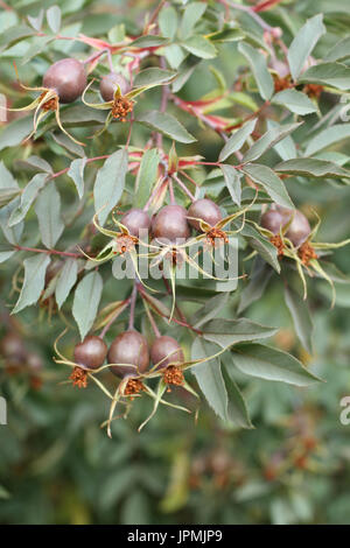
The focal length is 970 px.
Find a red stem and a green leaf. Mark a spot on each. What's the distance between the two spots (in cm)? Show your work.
Red stem: pixel (49, 252), depth ~ 33.7 cm
Green leaf: pixel (271, 365), depth ~ 32.8 cm
Offset across the image ~ 8.5 cm
Depth offset = 33.7 - 32.8 = 0.9 cm
Total distance = sqrt(offset across the image**2 + depth offset**2) = sqrt(8.5**2 + 0.9**2) = 8.5 cm
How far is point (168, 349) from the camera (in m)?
0.313
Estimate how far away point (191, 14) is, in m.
0.359
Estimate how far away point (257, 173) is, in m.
0.311
